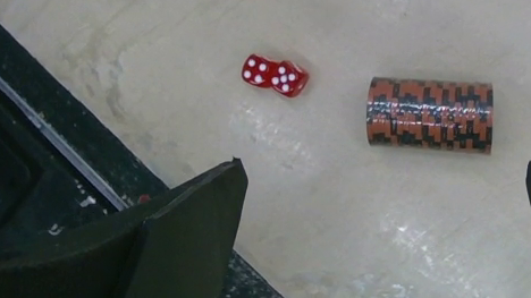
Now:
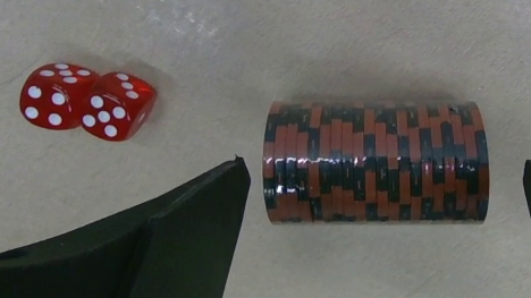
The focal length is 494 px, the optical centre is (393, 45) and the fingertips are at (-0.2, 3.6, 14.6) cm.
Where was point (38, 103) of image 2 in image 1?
[250, 72]
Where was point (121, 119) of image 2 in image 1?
[291, 86]
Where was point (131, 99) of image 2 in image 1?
[294, 76]
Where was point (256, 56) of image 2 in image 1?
[368, 56]
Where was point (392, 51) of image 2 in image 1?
[446, 57]
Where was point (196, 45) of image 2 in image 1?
[335, 49]
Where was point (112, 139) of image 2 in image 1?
[283, 95]
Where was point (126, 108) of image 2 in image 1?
[292, 80]
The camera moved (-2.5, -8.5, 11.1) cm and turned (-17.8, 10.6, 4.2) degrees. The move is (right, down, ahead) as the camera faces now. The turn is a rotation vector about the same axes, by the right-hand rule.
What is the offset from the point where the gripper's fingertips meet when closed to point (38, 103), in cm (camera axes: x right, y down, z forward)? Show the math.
Match in image 1: (250, 72)
Lens distortion: small
Corrected for the turn = (250, 72) rotated by (17.8, -10.6, -4.2) degrees = (134, -73)
Parallax in y = -73 − 103 = -176 px
Pixels from centre = -73 − 45 = -118 px
Depth = (focal length × move down − pixels from centre × move ahead) / parallax = (494 × (-8.5) − (-118) × 11.1) / (-176) = (-4199 − (-1309.8)) / (-176) = -2889.2 / (-176) = 16.4 cm
Right of the camera ≈ -12.0 cm
Down from the camera ≈ 1.9 cm
From the fingertips = (right, down, depth) − fingertips = (-12.0, 1.9, 16.4) − (-0.2, 3.6, 14.6) = (-11.8, -1.7, 1.8) cm
Between the fingers? no
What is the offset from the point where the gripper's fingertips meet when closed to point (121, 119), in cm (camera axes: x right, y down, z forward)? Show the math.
Match in image 1: (291, 86)
Lens distortion: small
Corrected for the turn = (291, 86) rotated by (17.8, -10.6, -4.2) degrees = (184, -60)
Parallax in y = -60 − 119 = -179 px
Pixels from centre = -60 − 45 = -105 px
Depth = (focal length × move down − pixels from centre × move ahead) / parallax = (494 × (-8.5) − (-105) × 11.1) / (-179) = (-4199 − (-1165.5)) / (-179) = -3033.5 / (-179) = 16.9 cm
Right of the camera = (x − centre x) × depth / focal length = (121 − 393) × 16.9 / 494 = -9.3 cm
Down from the camera = (y − centre y) × depth / focal length = (119 − 45) × 16.9 / 494 = 2.5 cm
From the fingertips = (right, down, depth) − fingertips = (-9.3, 2.5, 16.9) − (-0.2, 3.6, 14.6) = (-9.1, -1.1, 2.3) cm
Between the fingers? no
